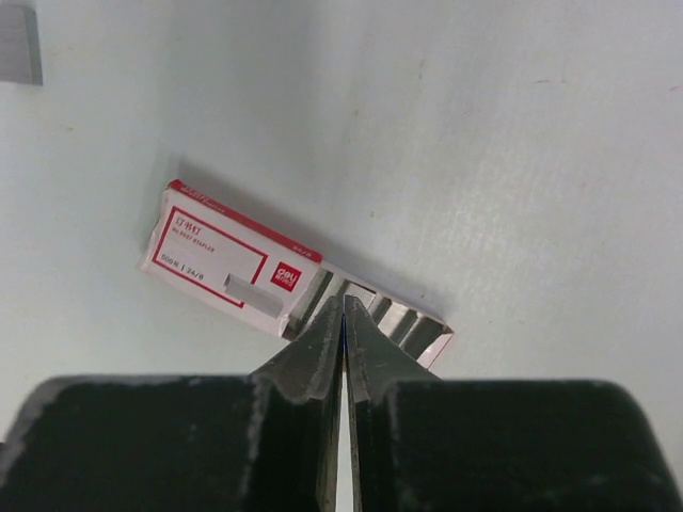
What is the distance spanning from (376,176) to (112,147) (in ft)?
0.348

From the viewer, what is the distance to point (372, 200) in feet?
0.550

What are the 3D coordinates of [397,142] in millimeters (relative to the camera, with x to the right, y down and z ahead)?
(20, -45, 161)

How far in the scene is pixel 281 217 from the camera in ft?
0.563

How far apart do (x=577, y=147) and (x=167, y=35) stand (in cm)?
16.0

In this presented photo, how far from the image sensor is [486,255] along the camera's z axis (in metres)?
0.173

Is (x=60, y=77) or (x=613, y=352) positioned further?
(x=613, y=352)

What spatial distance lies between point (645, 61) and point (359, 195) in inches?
4.47

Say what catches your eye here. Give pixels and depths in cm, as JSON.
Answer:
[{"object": "red-and-white box", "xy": [251, 267], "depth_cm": 16.7}]

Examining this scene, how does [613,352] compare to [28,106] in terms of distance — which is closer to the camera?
[28,106]

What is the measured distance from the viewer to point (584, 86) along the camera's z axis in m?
0.152

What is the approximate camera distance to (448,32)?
14.8 centimetres

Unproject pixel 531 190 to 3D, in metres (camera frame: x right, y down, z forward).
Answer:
(0.073, -0.027, 0.164)

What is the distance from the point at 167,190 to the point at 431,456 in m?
0.157

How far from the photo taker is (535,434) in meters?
0.031

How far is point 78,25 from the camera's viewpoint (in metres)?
0.152

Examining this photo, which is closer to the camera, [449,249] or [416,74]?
[416,74]

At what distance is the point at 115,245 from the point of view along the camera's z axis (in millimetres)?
179
